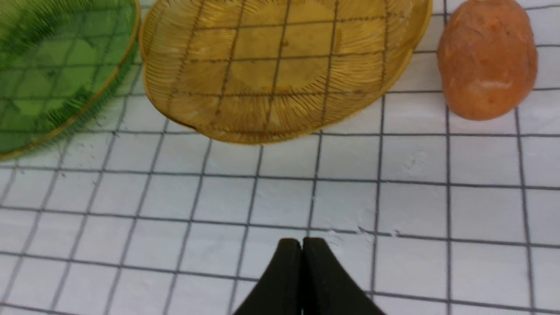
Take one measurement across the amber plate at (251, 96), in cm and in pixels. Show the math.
Actual span ≈ 22.2 cm
Opposite edges: (143, 72), (402, 72)
Span in pixels = 402 - 143 = 259 px
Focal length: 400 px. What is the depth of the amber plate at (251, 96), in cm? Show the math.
Depth = focal length * actual span / span in pixels = 400 * 22.2 / 259 = 34.3 cm
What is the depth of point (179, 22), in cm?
39.9
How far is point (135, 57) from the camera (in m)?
0.411
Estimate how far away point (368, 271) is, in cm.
27.5
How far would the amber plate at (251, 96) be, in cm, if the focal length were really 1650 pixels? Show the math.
Depth = focal length * actual span / span in pixels = 1650 * 22.2 / 259 = 141.4 cm
